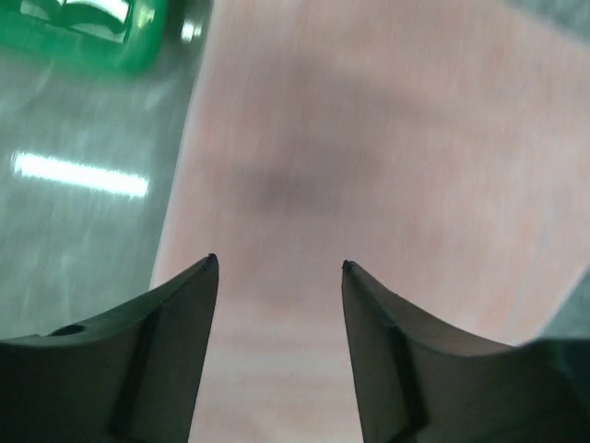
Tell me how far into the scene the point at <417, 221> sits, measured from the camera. 26.2 centimeters
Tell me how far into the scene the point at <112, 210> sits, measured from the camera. 21.0 centimeters
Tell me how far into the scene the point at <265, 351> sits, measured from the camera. 27.9 centimeters
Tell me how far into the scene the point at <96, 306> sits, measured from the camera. 23.2 centimeters
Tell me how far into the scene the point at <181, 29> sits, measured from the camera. 18.2 centimeters
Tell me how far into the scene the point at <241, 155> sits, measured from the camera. 21.4 centimeters
